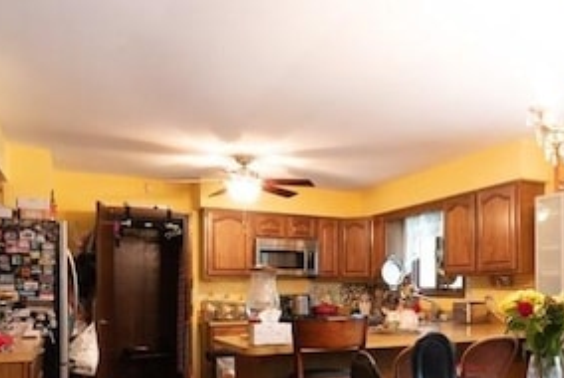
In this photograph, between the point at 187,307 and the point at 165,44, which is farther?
the point at 187,307

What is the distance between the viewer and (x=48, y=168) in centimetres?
587

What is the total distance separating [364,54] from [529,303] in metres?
1.76

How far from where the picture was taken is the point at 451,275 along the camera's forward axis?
522 cm

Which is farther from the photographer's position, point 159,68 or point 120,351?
point 120,351

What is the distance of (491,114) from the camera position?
13.3 ft

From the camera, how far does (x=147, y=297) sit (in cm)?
740

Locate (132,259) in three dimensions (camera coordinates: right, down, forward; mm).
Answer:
(-1780, 920, 7438)

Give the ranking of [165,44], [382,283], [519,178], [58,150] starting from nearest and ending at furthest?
[165,44]
[519,178]
[58,150]
[382,283]

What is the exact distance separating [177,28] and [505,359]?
2.61 metres

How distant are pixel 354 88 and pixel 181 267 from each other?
3.50m

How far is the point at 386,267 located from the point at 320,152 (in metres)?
1.82

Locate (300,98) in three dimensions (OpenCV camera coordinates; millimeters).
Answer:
(159, -588, 4000)

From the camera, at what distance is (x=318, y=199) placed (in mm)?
7276

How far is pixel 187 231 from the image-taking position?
6450 mm

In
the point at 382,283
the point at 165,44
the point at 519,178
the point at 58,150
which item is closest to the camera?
the point at 165,44

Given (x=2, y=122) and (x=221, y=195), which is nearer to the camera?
(x=2, y=122)

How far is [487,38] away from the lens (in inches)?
114

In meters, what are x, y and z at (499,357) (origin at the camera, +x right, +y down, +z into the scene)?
(1.35, 1.04, 3.23)

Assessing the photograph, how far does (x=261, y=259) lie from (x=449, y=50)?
4.16 metres

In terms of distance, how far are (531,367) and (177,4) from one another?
7.33 ft

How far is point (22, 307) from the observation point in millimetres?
4413

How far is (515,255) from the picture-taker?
14.3 ft
